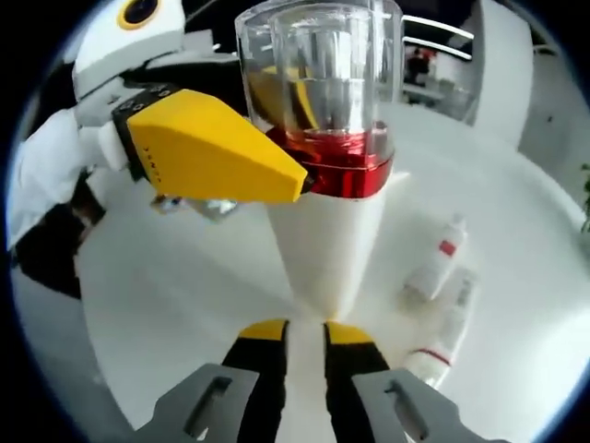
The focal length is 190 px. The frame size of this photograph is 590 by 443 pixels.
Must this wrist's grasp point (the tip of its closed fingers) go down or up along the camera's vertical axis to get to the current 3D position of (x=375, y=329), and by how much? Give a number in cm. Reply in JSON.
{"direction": "down", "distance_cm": 1.9}

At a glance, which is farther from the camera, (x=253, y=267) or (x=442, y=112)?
(x=442, y=112)

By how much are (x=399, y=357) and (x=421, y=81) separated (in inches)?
143.33

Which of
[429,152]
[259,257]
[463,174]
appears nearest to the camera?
[259,257]

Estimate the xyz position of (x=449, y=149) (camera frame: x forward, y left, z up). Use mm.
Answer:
(338, -335, 191)

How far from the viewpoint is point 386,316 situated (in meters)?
0.13

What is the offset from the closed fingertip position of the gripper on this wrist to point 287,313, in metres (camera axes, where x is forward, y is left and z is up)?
(0.017, 0.026, -0.010)

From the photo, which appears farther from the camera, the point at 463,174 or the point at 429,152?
the point at 429,152

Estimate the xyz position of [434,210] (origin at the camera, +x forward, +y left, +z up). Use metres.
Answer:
(0.207, -0.161, 0.025)

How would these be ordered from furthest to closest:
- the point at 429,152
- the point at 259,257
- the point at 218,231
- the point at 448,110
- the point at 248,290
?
1. the point at 448,110
2. the point at 429,152
3. the point at 218,231
4. the point at 259,257
5. the point at 248,290

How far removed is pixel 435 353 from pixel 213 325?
168 millimetres

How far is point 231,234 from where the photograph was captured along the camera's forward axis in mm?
205

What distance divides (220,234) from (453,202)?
30.4cm

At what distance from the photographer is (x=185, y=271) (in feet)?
0.57

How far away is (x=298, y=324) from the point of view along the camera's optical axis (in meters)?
0.14

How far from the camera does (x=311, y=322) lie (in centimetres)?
13.8

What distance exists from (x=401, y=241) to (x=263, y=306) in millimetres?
145

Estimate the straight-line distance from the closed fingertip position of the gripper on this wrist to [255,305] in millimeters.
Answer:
57

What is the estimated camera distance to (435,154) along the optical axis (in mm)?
312

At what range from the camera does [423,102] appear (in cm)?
177.2

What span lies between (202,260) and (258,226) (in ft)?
0.24

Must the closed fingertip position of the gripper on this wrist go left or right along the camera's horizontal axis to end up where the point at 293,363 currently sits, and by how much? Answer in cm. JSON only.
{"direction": "left", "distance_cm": 2.0}

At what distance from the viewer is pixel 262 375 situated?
61mm

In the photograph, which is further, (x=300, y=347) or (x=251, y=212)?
(x=251, y=212)

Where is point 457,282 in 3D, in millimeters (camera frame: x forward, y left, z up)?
(115, -118, -41)

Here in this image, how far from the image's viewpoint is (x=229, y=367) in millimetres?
61

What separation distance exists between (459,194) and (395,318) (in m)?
0.23
